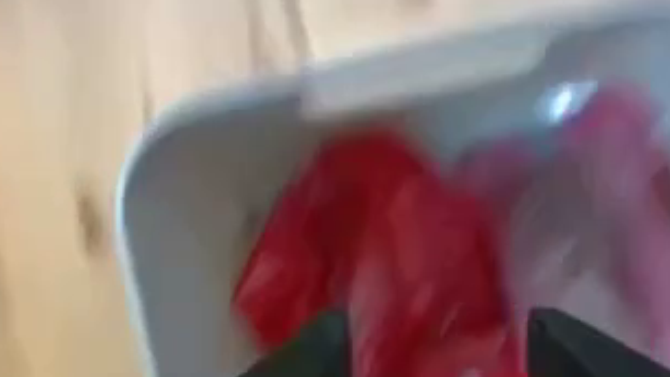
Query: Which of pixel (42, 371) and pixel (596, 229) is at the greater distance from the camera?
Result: Pixel (42, 371).
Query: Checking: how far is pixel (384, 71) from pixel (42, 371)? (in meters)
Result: 0.168 m.
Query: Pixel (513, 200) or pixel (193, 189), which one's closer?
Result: Pixel (193, 189).
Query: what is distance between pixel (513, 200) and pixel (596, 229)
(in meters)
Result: 0.025 m.
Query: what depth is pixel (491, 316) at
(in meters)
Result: 0.196 m.
